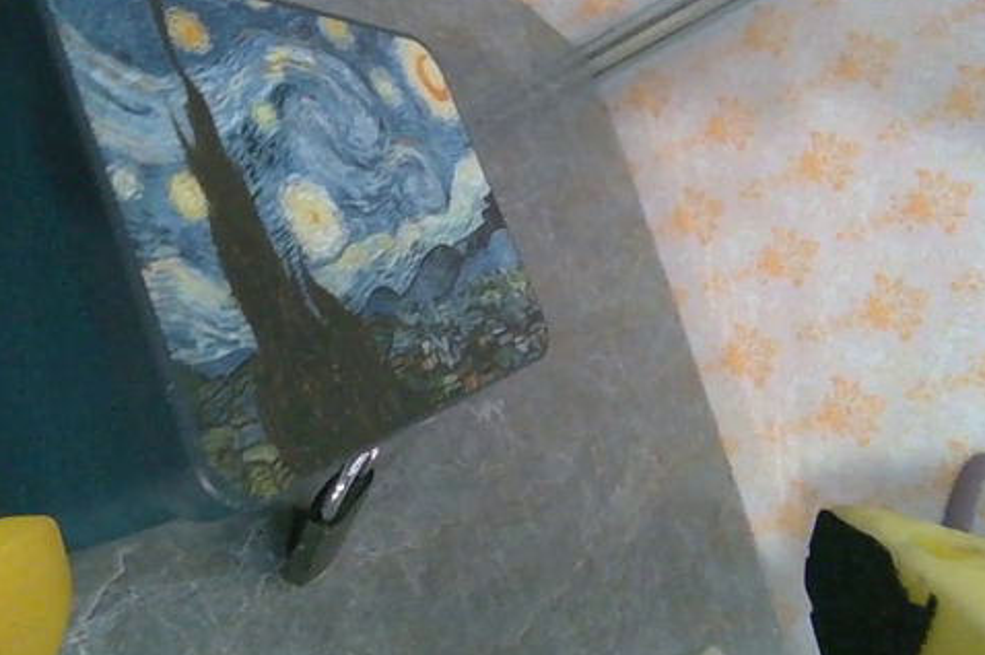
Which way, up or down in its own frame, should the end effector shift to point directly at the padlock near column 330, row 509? Down
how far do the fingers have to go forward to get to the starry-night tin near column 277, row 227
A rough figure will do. Approximately 4 inches
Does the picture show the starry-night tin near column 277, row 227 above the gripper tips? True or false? True
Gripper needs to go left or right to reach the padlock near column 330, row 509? Left
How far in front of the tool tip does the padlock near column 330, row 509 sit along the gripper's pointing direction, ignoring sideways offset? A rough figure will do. Approximately 4 inches
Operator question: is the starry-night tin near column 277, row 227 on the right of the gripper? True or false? False
